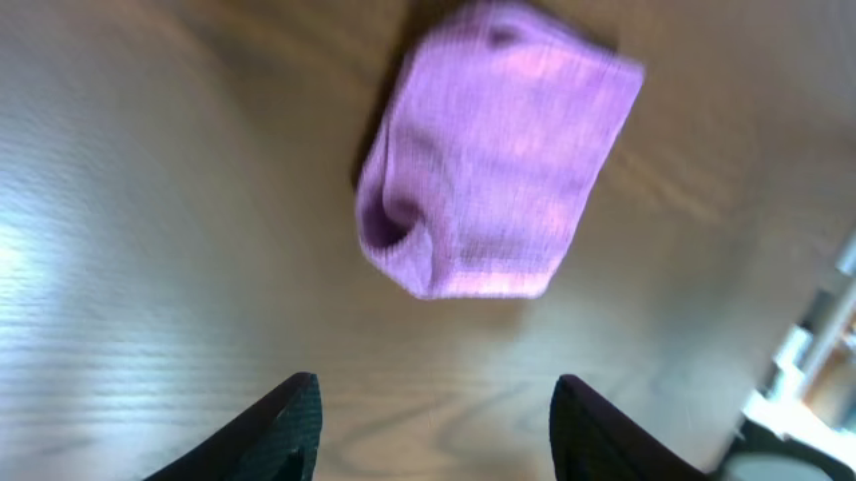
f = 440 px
* **the cloth located at 512,99 depth:** 222 mm.
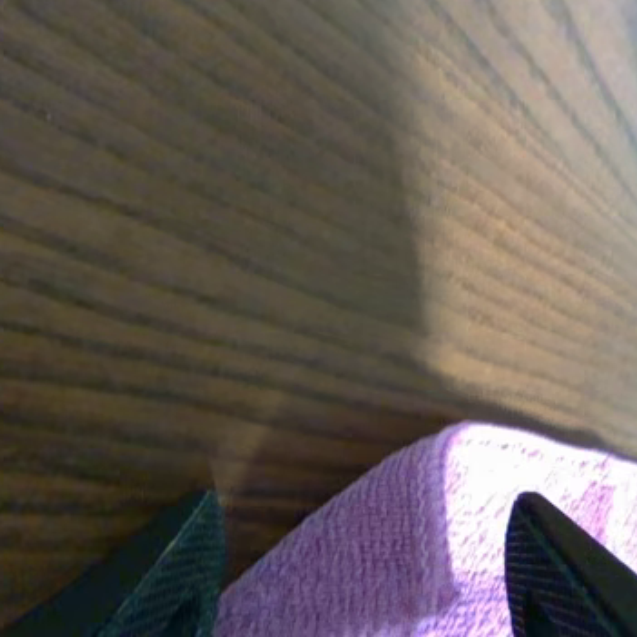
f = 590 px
* **the cloth located at 385,567 depth:** 112 mm.
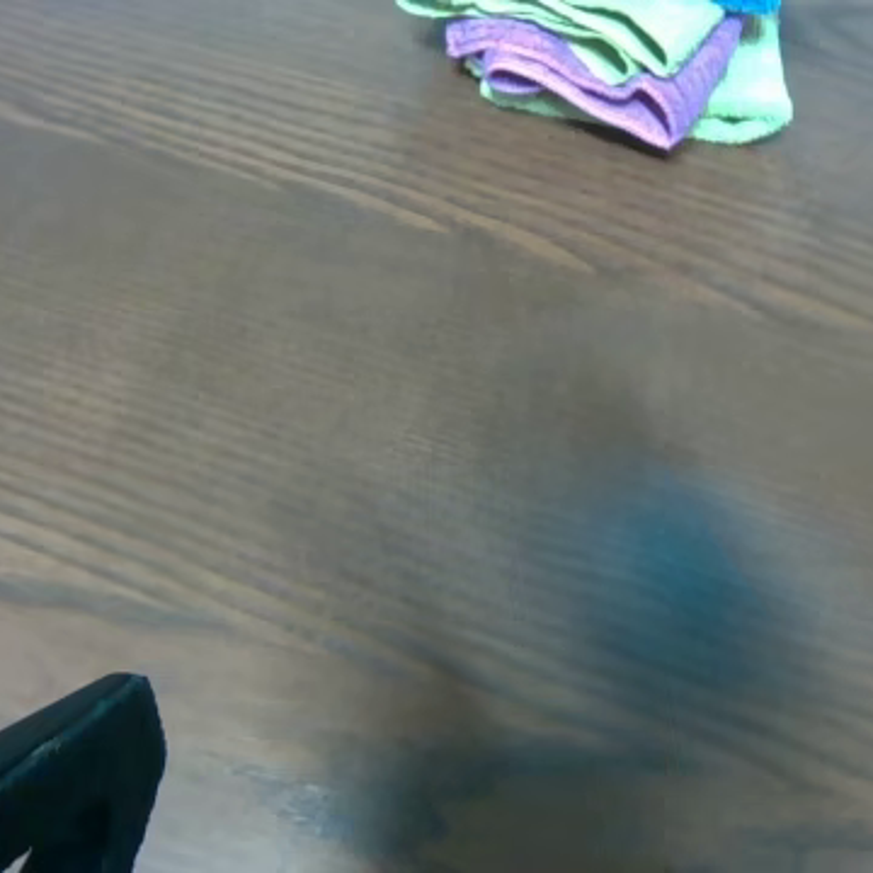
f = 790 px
* **the cloth located at 651,107 depth:** 347 mm.
